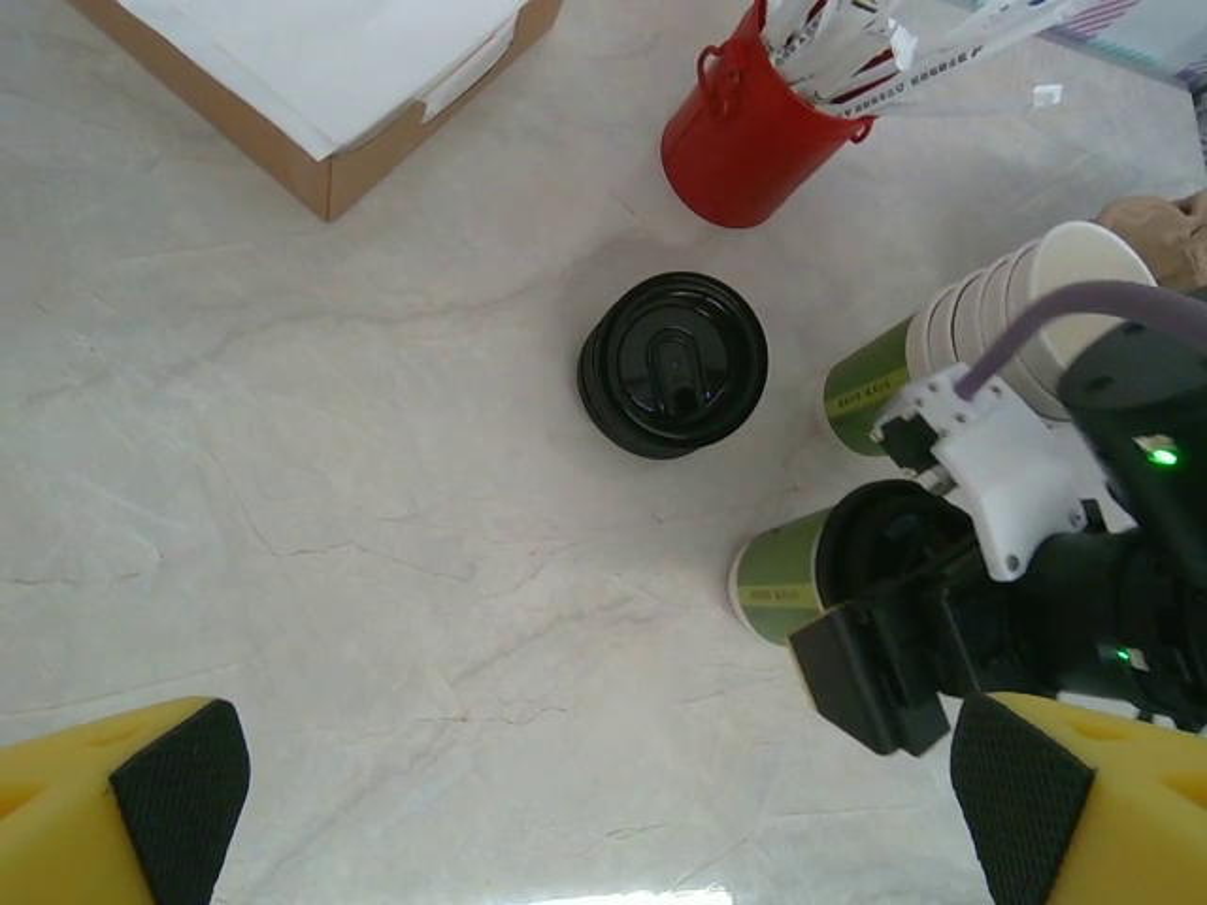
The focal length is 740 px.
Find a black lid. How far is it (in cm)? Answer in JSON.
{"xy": [672, 368], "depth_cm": 39.1}
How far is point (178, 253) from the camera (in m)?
0.36
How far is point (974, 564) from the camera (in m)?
0.26
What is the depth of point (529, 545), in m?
0.39
